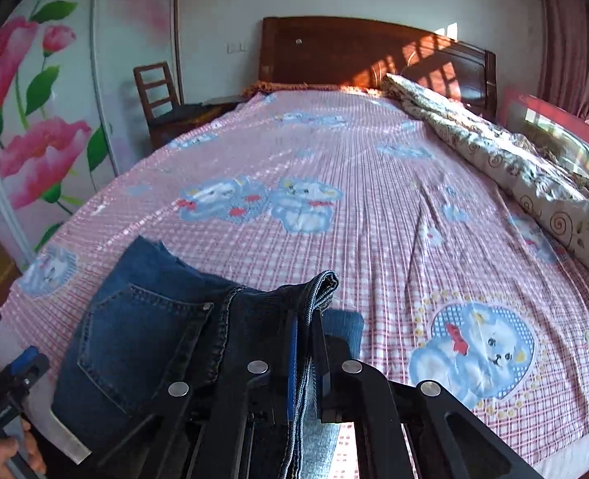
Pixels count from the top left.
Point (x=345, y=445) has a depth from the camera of 5.8 inches.
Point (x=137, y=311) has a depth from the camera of 7.9 inches.
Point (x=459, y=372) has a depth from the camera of 7.3 inches.
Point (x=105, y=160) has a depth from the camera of 48.7 inches.
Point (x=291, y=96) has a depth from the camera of 46.2 inches.
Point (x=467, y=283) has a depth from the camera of 10.7 inches.
